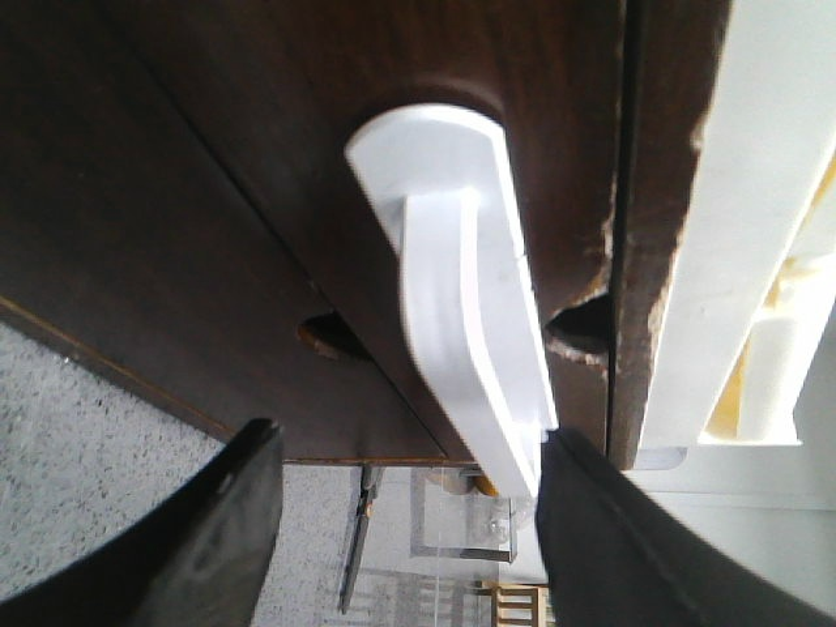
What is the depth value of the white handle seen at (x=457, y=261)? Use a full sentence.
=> Along the camera's viewing axis, the white handle seen at (x=457, y=261) is 4.8 inches out.
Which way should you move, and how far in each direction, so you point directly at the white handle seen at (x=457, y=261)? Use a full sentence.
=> To aim the arm at the white handle seen at (x=457, y=261), jog it 0.3 inches right and 1.3 inches up.
